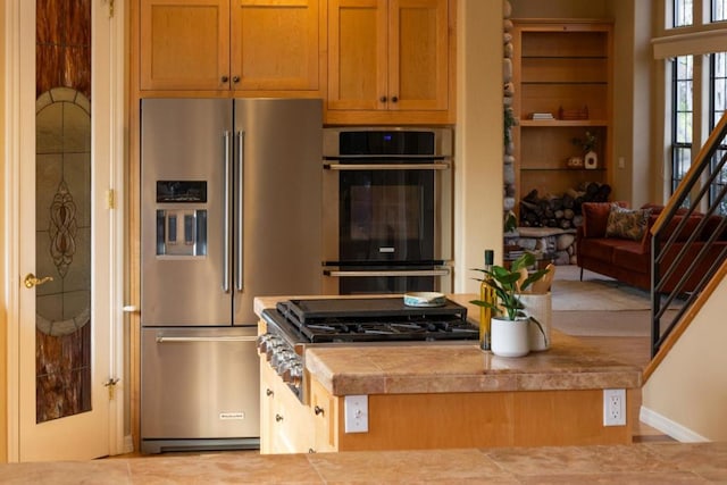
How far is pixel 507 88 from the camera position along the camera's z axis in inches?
466

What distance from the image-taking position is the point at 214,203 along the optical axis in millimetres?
5621

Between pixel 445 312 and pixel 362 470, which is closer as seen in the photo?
pixel 362 470

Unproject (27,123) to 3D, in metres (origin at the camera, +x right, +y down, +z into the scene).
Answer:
(-1.43, -0.51, 5.04)

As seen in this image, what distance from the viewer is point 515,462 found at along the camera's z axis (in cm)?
197

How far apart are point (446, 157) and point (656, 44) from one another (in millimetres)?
9083

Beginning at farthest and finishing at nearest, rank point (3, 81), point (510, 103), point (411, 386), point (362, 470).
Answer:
point (510, 103) > point (3, 81) > point (411, 386) > point (362, 470)

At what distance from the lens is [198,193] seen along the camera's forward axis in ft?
18.4

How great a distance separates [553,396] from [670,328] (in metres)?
3.38

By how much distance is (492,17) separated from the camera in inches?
223

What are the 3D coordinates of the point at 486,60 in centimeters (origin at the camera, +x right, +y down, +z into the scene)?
(59, -87, 567)

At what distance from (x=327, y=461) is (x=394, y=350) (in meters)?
1.31

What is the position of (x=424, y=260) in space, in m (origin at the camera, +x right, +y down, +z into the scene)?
(0.30, 0.09, 5.79)

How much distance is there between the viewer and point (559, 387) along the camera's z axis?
3.03 metres

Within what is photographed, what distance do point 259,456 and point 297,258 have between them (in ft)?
11.9

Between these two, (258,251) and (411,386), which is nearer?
(411,386)

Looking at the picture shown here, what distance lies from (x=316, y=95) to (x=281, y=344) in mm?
2261

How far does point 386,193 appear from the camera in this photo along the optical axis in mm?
5762

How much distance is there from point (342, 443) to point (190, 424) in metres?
2.90

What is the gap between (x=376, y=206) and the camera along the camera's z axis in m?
5.75

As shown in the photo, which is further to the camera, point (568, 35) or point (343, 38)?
point (568, 35)

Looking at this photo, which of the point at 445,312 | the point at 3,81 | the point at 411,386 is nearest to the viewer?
the point at 411,386

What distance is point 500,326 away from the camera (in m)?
3.16
